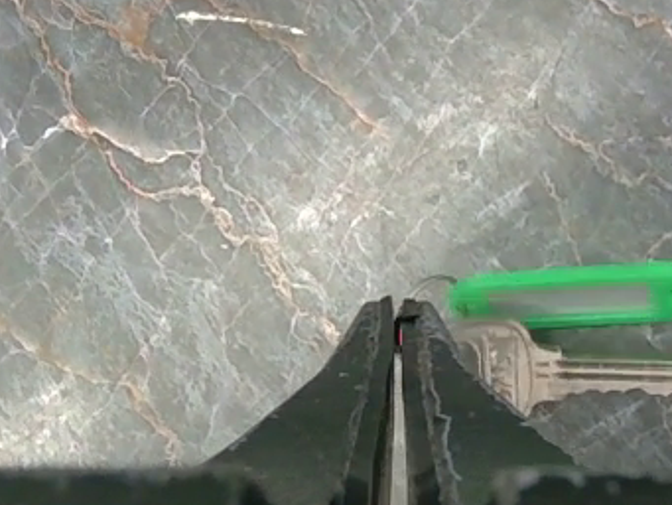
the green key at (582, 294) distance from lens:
15.9 centimetres
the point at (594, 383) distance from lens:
16.1 centimetres
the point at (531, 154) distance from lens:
16.7 centimetres
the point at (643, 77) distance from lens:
15.9 centimetres
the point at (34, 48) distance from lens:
21.8 centimetres
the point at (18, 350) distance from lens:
21.7 centimetres
